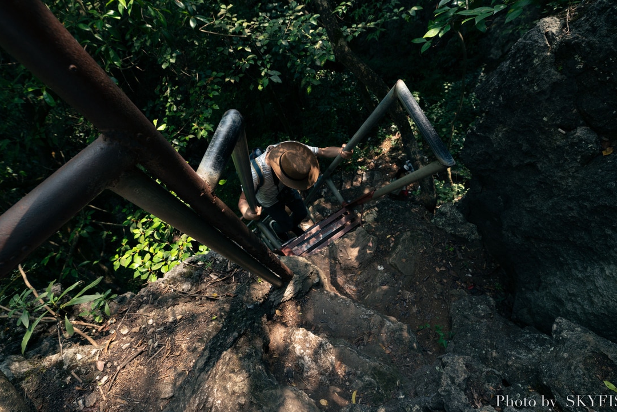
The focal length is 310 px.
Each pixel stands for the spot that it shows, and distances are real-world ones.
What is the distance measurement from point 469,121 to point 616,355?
5.18 metres

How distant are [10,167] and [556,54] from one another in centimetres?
754

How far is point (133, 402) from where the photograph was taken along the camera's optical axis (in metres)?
2.45

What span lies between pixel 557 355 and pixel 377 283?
7.52ft

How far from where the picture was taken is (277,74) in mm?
3979

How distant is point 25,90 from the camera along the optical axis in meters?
3.36

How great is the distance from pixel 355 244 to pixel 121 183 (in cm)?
415

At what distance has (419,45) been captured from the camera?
25.5 ft

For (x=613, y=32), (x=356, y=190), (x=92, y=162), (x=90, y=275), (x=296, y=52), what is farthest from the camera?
(x=356, y=190)

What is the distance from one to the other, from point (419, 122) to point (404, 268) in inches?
111

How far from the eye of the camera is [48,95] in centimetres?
306

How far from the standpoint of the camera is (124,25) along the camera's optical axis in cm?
427

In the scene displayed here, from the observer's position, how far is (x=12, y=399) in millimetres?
2200

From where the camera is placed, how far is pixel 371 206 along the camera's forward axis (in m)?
5.80

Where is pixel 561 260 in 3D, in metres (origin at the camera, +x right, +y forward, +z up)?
(2.52, 3.11, -0.54)

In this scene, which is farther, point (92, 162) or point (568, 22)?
point (568, 22)

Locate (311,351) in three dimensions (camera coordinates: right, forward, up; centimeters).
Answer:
(2, 280, -129)

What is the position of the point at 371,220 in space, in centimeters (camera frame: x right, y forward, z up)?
(109, 544, -24)

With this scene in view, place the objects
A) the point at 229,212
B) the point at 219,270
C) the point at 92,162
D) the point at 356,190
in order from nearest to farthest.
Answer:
the point at 92,162
the point at 229,212
the point at 219,270
the point at 356,190

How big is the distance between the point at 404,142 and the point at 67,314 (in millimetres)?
5130

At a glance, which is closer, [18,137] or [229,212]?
[229,212]

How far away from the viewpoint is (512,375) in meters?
2.53

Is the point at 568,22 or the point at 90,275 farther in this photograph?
the point at 90,275
